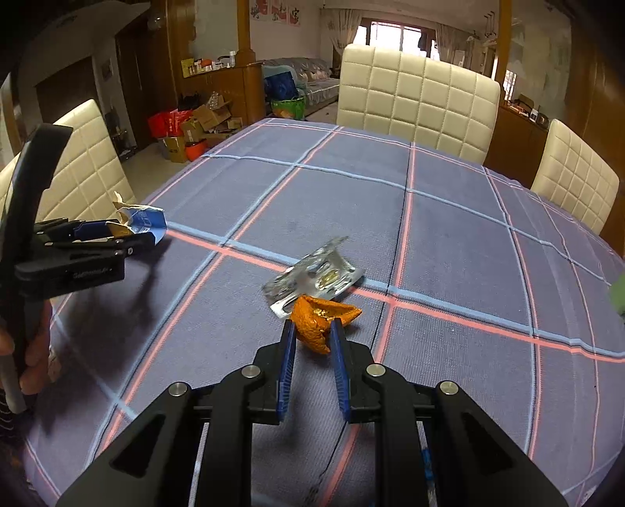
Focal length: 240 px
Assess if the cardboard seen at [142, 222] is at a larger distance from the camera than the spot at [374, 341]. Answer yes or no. yes
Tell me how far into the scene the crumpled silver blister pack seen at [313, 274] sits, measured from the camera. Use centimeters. 18.1 centimeters
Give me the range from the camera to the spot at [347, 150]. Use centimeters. 34.8 centimeters
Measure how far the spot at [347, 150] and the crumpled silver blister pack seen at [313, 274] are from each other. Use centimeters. 25.8 centimeters
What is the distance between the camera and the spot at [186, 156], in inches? 79.7 inches
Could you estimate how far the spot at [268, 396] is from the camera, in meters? 0.068 meters
